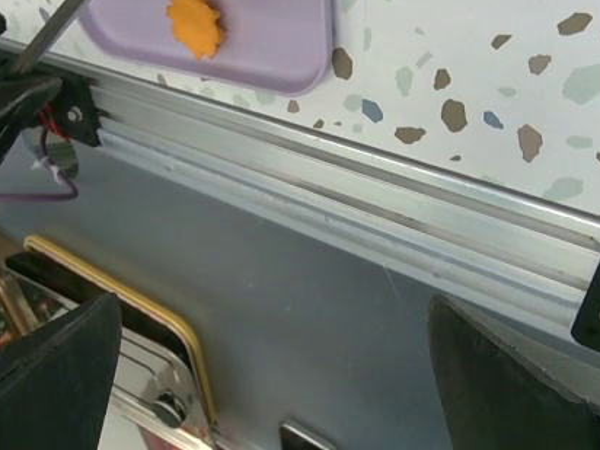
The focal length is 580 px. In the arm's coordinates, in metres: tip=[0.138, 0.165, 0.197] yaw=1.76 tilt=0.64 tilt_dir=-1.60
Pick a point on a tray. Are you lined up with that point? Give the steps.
Tray: at (274, 6)
Where the gripper would land if lowered vertically: (520, 46)
Offset right in the image ≈ -0.138 m
Offset up in the image ≈ -0.010 m, ignoring height (the point only appears above the landing spot because of the viewpoint)
Image right, in the arm's axes = (cos(yaw), sin(yaw)) = (cos(1.76), sin(1.76)) = (-0.188, 0.982)
Image up, in the arm's axes = (-sin(yaw), cos(yaw)) = (-0.982, -0.188)
Move = offset right · image right + offset up · image up = -0.138 · (-0.188, 0.982) + (-0.010) · (-0.982, -0.188) = (0.036, -0.134) m
Target = tip + move = (0.138, 0.165) + (0.036, -0.134) = (0.174, 0.031) m
Length of the move = √(0.036² + (-0.134)²) = 0.139 m
Lined up (within 0.02 m)? 0.139 ≥ 0.02, so no
